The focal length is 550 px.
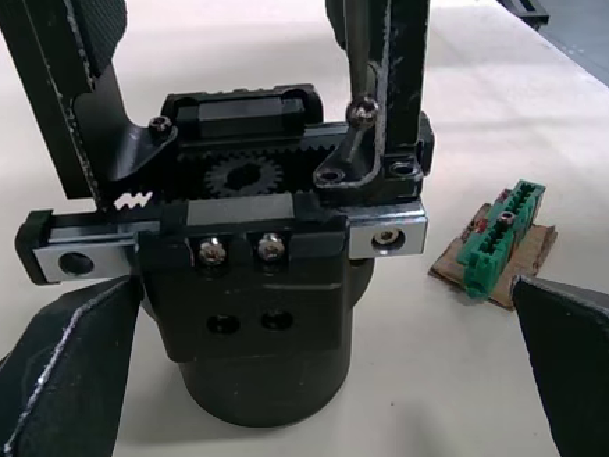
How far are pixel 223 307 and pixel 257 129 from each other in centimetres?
4.4

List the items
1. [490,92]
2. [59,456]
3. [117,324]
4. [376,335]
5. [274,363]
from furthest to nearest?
[490,92] → [376,335] → [274,363] → [117,324] → [59,456]

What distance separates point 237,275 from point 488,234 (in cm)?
10.0

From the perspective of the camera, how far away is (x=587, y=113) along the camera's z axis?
0.247 meters

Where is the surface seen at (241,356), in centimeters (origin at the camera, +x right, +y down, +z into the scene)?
(-1.2, 2.4, 10.3)

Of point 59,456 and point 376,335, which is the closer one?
point 59,456

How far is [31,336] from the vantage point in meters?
0.069

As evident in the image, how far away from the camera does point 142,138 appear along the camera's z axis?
0.114m

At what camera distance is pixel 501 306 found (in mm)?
162

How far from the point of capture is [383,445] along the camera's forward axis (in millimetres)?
127

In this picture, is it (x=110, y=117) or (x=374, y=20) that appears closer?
(x=374, y=20)

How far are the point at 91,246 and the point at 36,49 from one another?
0.112 ft

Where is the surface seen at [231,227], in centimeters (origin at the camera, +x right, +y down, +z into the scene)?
(-1.2, 0.0, 9.0)

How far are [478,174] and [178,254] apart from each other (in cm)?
15.6

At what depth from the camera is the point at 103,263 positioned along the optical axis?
0.322ft

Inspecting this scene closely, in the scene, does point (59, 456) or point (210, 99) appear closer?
point (59, 456)

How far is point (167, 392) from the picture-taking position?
140mm

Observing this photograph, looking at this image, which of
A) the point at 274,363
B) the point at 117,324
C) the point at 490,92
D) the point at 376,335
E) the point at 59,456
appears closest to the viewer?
the point at 59,456

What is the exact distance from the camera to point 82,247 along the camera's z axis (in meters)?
0.096

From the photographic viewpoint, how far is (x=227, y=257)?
0.090 metres

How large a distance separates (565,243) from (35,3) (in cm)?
16.8

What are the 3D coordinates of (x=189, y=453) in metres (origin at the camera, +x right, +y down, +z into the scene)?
(-0.027, 0.054, 0.126)
